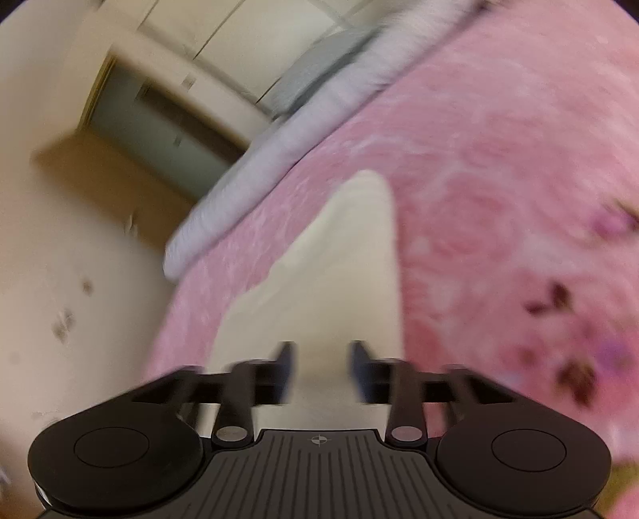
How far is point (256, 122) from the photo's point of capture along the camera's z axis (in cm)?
183.1

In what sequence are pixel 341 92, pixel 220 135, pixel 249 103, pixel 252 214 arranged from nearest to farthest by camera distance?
pixel 341 92 < pixel 252 214 < pixel 249 103 < pixel 220 135

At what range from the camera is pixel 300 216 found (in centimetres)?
55.5

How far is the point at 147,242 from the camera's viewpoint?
172.3 centimetres

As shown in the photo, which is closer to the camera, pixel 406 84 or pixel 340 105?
pixel 406 84

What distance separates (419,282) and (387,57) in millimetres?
630

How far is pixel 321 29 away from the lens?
4.709 feet

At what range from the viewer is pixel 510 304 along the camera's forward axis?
15.3cm

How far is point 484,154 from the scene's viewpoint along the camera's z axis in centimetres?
24.8

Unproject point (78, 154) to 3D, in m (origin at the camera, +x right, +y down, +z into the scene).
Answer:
(-1.799, -0.906, 1.528)

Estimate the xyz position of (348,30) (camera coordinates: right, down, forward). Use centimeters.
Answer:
(8.4, -72.4, 65.3)

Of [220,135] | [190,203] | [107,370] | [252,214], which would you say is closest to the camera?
[252,214]

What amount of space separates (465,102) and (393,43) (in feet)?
1.20

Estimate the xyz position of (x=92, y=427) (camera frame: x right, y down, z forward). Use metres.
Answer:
(-0.053, 0.035, 0.047)

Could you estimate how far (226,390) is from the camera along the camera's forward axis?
7.6 centimetres

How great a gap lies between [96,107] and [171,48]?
146.4 centimetres

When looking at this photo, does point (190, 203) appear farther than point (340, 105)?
Yes

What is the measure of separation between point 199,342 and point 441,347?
552 millimetres

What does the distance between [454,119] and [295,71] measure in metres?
0.61

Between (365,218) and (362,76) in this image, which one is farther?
(362,76)

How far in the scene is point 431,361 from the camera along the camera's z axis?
17.6cm

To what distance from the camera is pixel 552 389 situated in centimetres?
10.7

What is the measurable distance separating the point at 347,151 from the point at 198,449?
59.2cm
